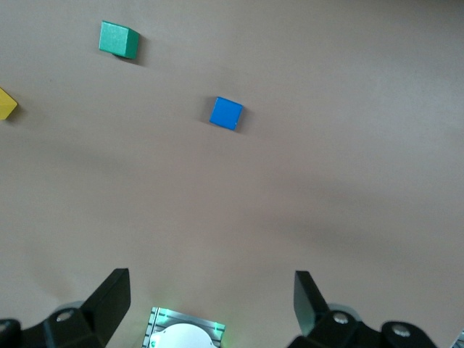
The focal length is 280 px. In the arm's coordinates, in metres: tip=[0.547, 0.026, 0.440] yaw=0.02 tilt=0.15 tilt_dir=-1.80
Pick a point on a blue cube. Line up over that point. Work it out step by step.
Blue cube: pixel (226, 110)
Going straight down, the gripper lands at: (234, 148)
Offset right in the image ≈ -0.012 m
Offset up in the image ≈ 0.081 m
Image right, in the arm's axes = (cos(yaw), sin(yaw)) = (cos(0.02), sin(0.02)) = (1.000, 0.020)
Image up, in the arm's axes = (-sin(yaw), cos(yaw)) = (-0.020, 1.000)
Move = offset right * image right + offset up * image up = -0.012 * (1.000, 0.020) + 0.081 * (-0.020, 1.000) = (-0.014, 0.081) m
Target = tip + move = (0.547, 0.026) + (-0.014, 0.081) = (0.533, 0.107) m
Distance to move = sqrt((-0.014)^2 + 0.081^2) = 0.082 m
Lined up before the move (within 0.02 m)? 0.082 >= 0.02, so no
